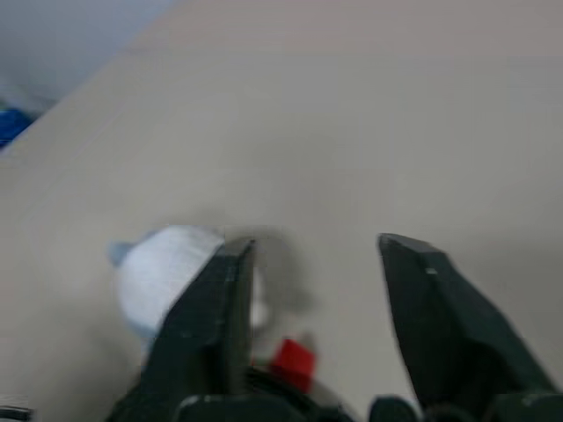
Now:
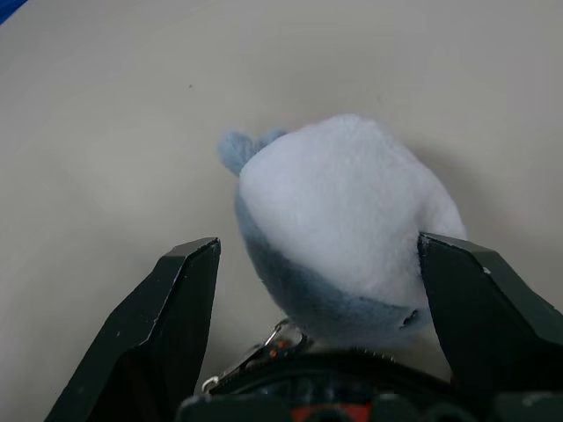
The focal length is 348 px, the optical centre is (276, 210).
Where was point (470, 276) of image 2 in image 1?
on the gripper
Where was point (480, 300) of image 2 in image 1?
on the gripper
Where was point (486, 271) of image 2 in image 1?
on the gripper
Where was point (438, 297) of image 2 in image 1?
on the gripper
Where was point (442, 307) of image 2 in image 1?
on the gripper
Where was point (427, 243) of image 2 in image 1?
on the gripper
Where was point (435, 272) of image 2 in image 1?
on the gripper
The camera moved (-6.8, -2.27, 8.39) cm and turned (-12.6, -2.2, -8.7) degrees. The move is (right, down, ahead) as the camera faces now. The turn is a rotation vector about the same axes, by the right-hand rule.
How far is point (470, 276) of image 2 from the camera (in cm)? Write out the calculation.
In image 1: it moves with the camera, so can't triangulate
Estimated depth: about 7.5 cm
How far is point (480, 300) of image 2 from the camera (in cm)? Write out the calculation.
In image 1: it moves with the camera, so can't triangulate
Estimated depth: about 7.1 cm
